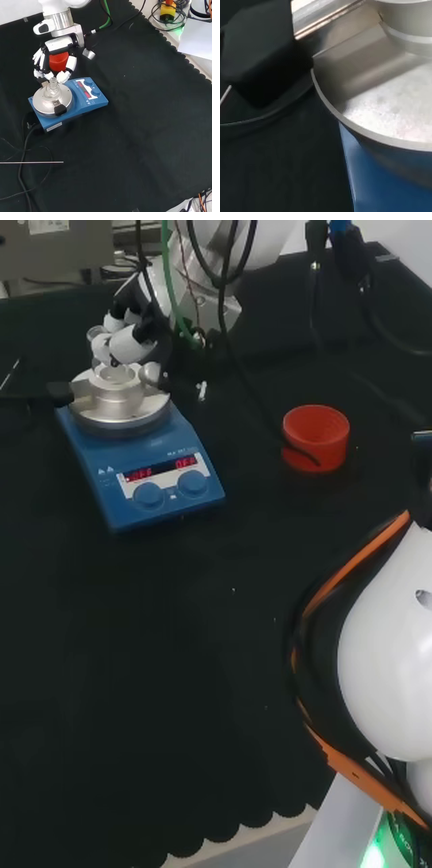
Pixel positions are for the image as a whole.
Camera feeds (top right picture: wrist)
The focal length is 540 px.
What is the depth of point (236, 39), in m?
0.208
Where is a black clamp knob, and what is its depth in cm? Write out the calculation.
Pixel: (262, 53)
Endpoints: (220, 71), (297, 41)
Size in the image = √((297 - 220)² + (71 - 41)²) = 83 px
True size ≈ 3.1 cm
Distance = focal length · true size / size in the image = 540 · 3.1 / 83 = 20.2 cm
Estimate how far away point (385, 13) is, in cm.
18.1
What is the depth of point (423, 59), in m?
0.183
